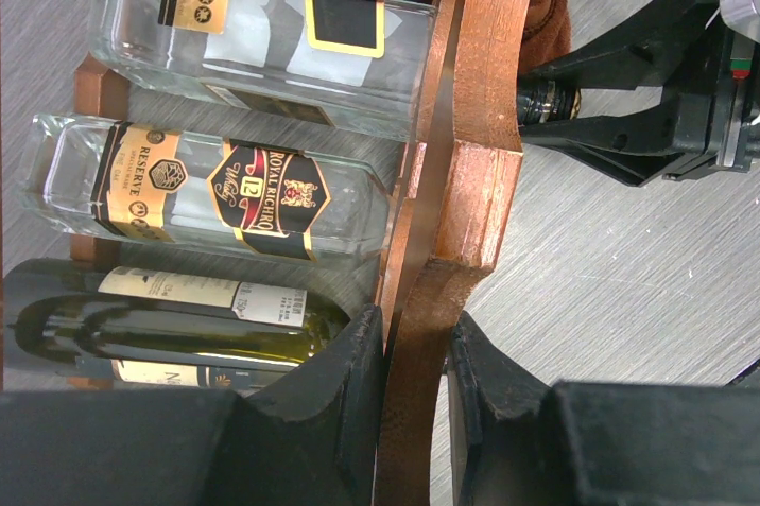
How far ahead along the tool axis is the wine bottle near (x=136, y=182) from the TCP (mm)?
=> Roughly 116 millimeters.
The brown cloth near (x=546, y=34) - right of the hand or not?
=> Yes.
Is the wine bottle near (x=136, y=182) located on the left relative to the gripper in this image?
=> Yes.
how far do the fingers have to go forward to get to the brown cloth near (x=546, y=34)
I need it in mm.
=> Roughly 213 millimeters.
